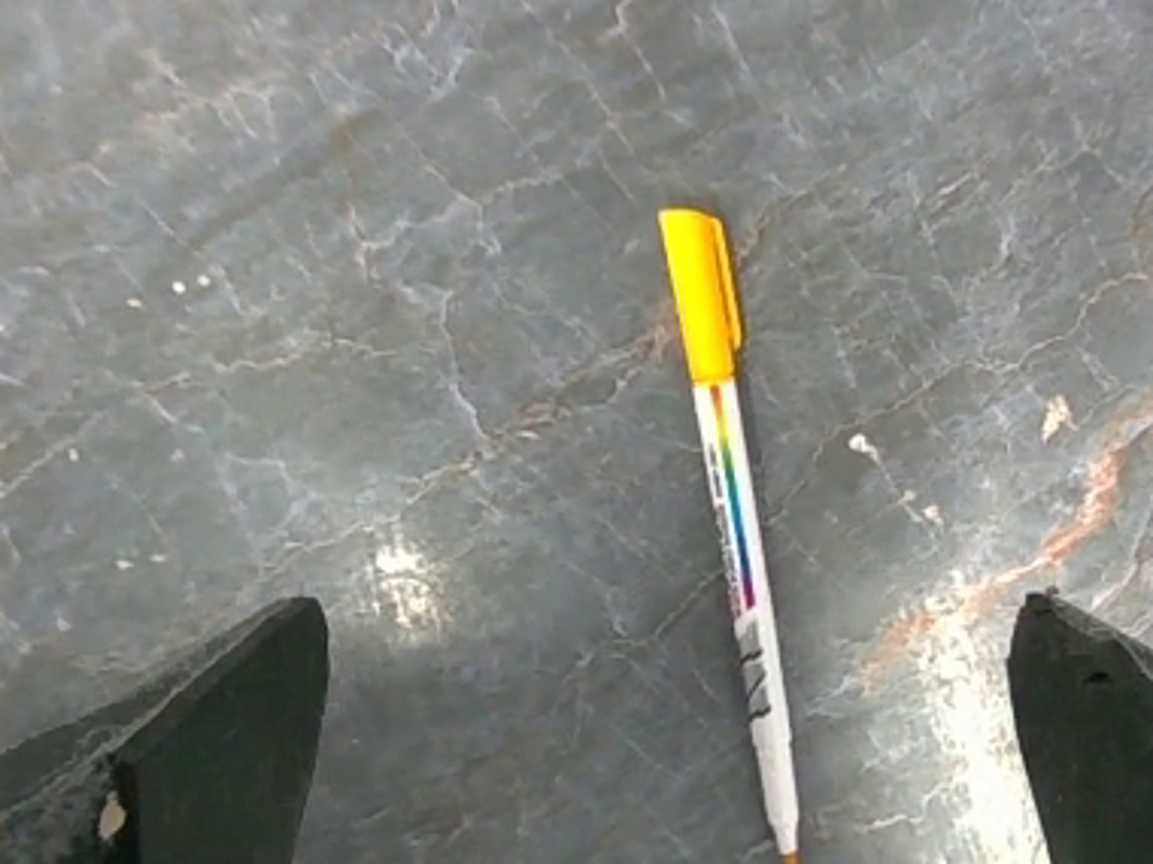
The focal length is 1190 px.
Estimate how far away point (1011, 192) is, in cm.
29.0
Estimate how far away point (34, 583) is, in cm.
32.7
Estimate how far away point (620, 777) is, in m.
0.315
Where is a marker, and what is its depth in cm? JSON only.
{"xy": [696, 241], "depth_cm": 29.0}
